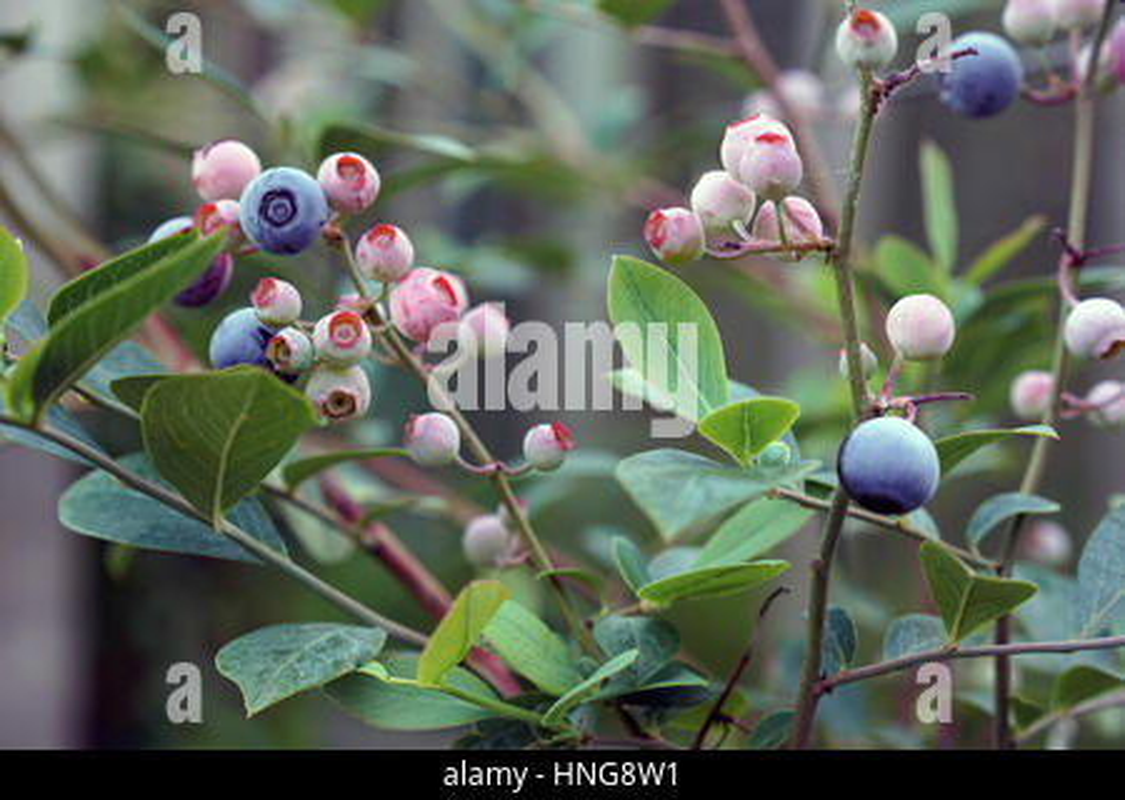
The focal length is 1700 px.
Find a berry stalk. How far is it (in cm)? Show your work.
Location: (858, 416)
Edge pixels: (803, 746), (868, 76)
Apparent size = sqrt((868 - 803)^2 + (746 - 76)^2) = 673 px
True size: about 9.5 cm
Depth = focal length * true size / apparent size = 1700 * 9.5 / 673 = 24.0 cm
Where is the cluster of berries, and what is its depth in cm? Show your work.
Location: (278, 301)
Edge pixels: (193, 183), (493, 356)
Apparent size = sqrt((493 - 193)^2 + (356 - 183)^2) = 346 px
True size: about 5.1 cm
Depth = focal length * true size / apparent size = 1700 * 5.1 / 346 = 25.1 cm
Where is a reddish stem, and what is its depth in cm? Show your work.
Location: (411, 578)
Edge pixels: (321, 476), (516, 693)
Apparent size = sqrt((516 - 321)^2 + (693 - 476)^2) = 292 px
True size: about 5.6 cm
Depth = focal length * true size / apparent size = 1700 * 5.6 / 292 = 32.6 cm
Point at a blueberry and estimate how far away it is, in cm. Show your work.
Location: (888, 466)
Edge pixels: (841, 446), (936, 486)
Apparent size = sqrt((936 - 841)^2 + (486 - 446)^2) = 103 px
True size: about 1.3 cm
Depth = focal length * true size / apparent size = 1700 * 1.3 / 103 = 21.5 cm
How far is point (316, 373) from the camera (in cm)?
25.0
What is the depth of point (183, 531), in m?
0.27
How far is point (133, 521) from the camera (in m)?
0.27
